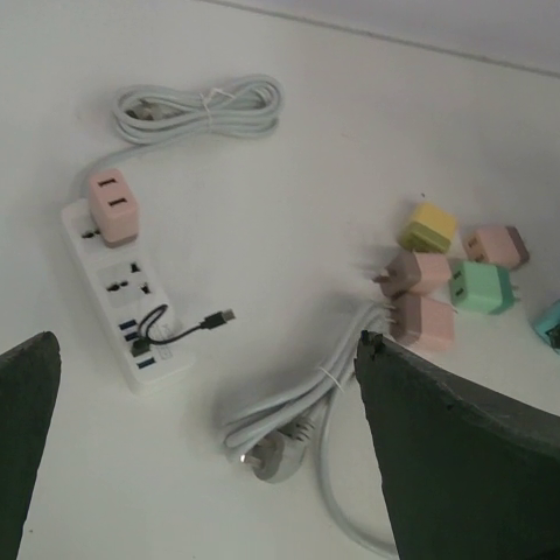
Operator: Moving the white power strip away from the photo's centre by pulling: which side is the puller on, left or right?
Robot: Left.
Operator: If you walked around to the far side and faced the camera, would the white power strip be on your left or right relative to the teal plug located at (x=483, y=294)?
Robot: Right.
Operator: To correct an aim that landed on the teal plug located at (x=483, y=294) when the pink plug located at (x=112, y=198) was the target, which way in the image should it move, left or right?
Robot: Left.
